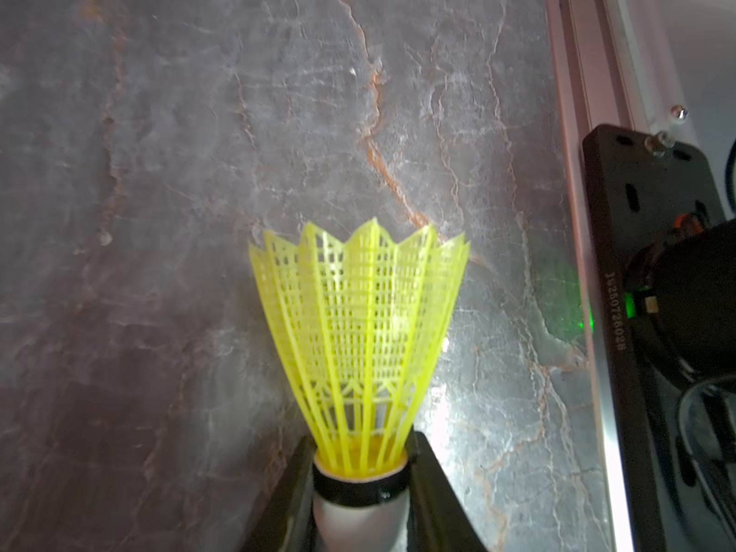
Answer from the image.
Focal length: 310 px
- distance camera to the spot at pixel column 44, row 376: 0.103 m
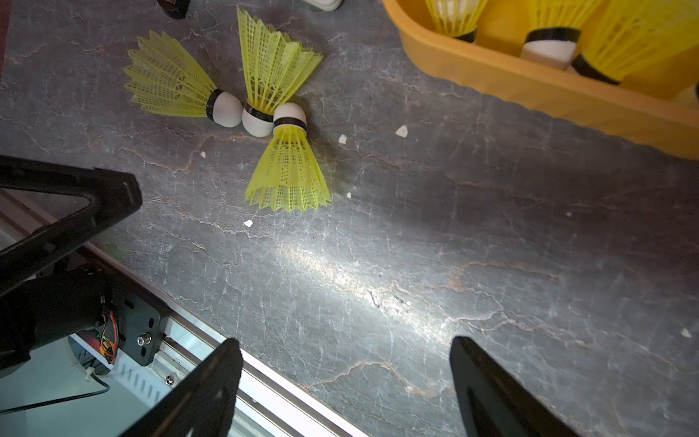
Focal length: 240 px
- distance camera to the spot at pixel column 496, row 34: 0.168 m
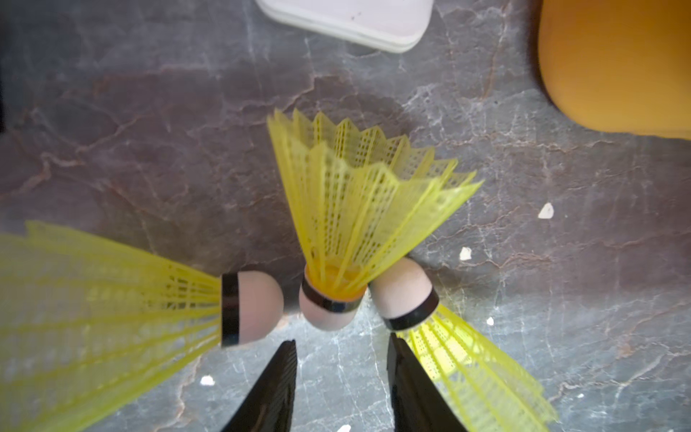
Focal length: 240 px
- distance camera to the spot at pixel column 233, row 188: 0.104 m
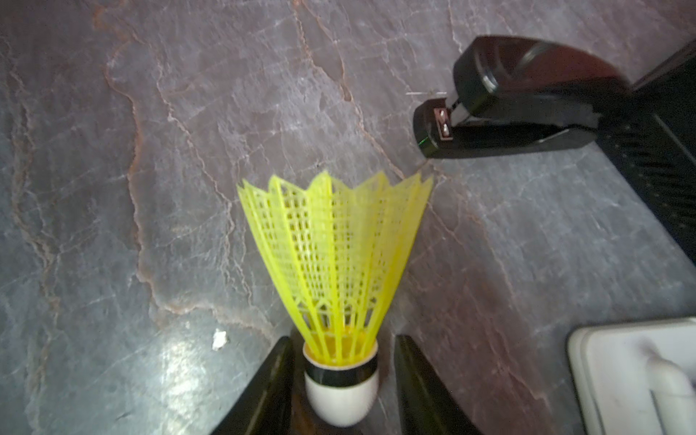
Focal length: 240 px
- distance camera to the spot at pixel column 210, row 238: 0.106 m
